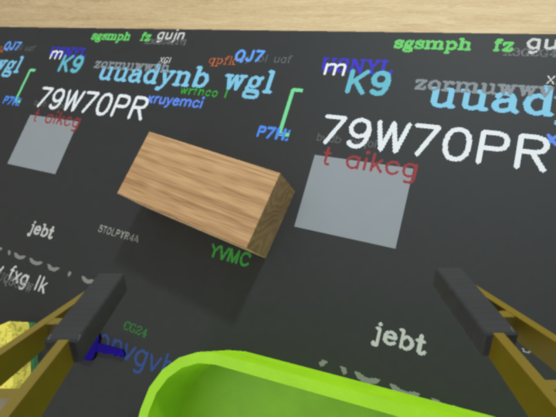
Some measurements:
Q1. Which is the more faraway one, the block near (209, 192) or the spot at (56, 53)?
A1. the spot at (56, 53)

Q2. If I'm looking through this camera, how far away is the spot at (539, 307)?
A2. 0.224m

Q3. Quick one: depth of the key near (103, 350)?
A3. 0.303m

Q4. is the spot at (360, 398) behind the spot at (410, 84) depth-wise
(Y/N)
A4. N

Q5. At what distance from the camera does the spot at (530, 72) appear?
A5. 0.266m

Q6. The spot at (510, 415) or the spot at (117, 253): which one is farther away from the camera?
A6. the spot at (117, 253)

